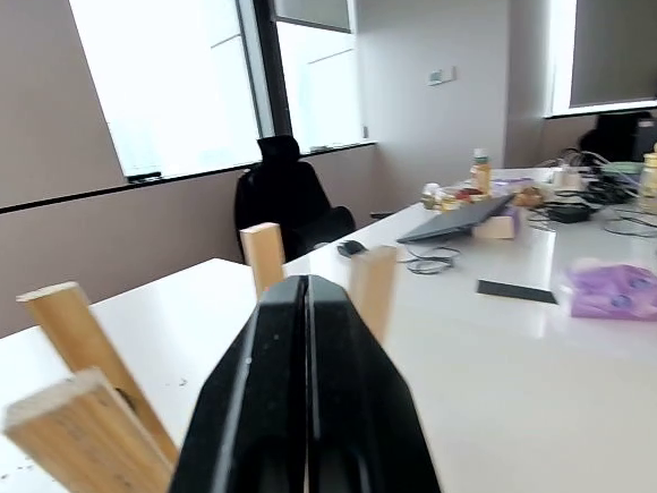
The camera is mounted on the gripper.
[INFO] depth offset the surface at (33, 52) relative to the surface at (570, 343) (millimetres): 682
[INFO] farther target (the surface at (639, 328), the surface at (561, 401)): surface at (639, 328)
[INFO] lens-to-surface at (564, 428) distance (millimetres): 361
[INFO] depth of the surface at (431, 337) (millimetres): 542
[INFO] the surface at (431, 234) distance to camera (millimetres): 933
[INFO] the surface at (570, 343) to the surface at (431, 234) dist (millimetres): 475
[INFO] measured distance the surface at (639, 328) to the surface at (431, 337) (millimetres): 295
[INFO] d(the surface at (564, 428), the surface at (33, 52)) (millimetres): 1741
